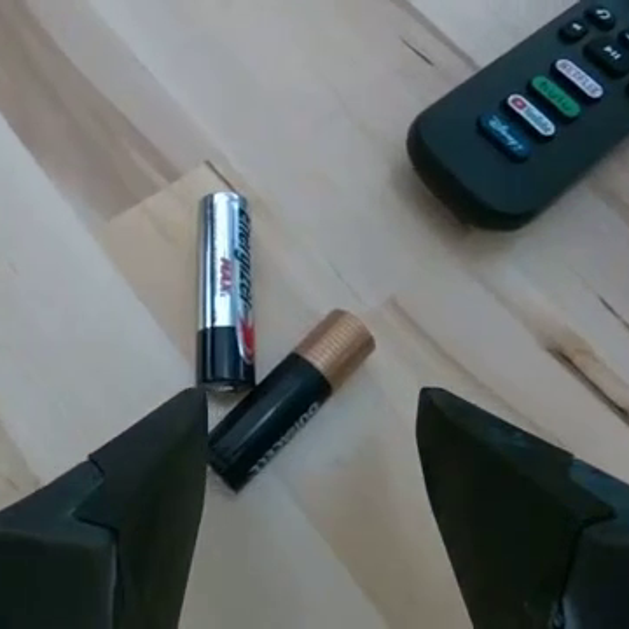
Prompt: How deep is the silver battery located at (226, 285) relative to the fingertips, in the gripper's pointing direction? [mm] Return JSON.
Response: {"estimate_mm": 36}

Prompt: How far does the hand need to go straight ahead to be even with the black battery located at (290, 400)? [mm] Return JSON.
Response: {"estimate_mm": 19}

Prompt: Could you tell me the side and height adjustment to line the gripper up with the silver battery located at (226, 285)? [mm] Return JSON. Count right and down as positive.
Response: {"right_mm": -18, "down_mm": -15}

Prompt: Looking at the image, is the remote located at (572, 107) situated on the gripper's left or right? Return JSON.
Response: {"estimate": "right"}

Prompt: According to the camera on the gripper, do we move up or down to point at the remote located at (572, 107)? Return JSON.
Response: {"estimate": "up"}

Prompt: The remote located at (572, 107): how far in front of the fingers, along the direction the hand points? [mm] Return JSON.
Response: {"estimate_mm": 64}

